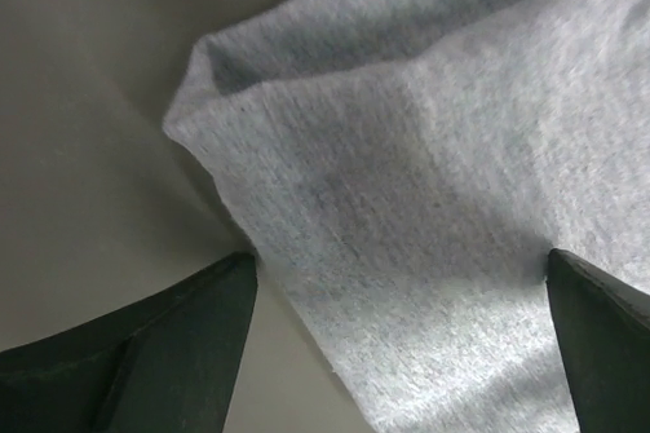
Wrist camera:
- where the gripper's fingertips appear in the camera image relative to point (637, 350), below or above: above
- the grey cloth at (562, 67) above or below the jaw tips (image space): above
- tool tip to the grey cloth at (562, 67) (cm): 7
